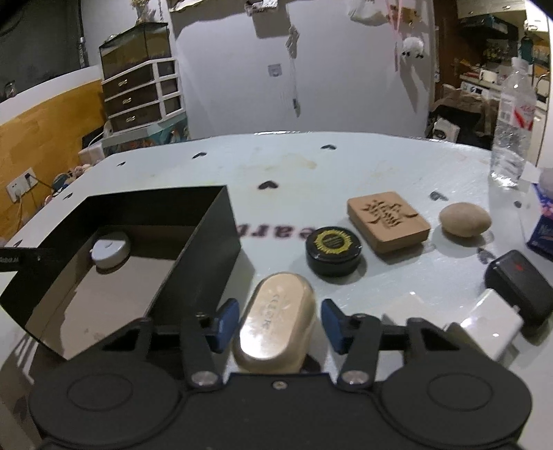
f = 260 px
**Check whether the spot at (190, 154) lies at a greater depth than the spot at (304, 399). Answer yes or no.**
Yes.

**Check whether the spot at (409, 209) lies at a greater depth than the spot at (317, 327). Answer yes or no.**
Yes.

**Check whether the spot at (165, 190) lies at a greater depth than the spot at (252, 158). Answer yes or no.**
No.

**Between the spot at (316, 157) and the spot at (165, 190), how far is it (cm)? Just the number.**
26.9

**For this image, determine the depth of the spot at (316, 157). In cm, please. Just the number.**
41.3

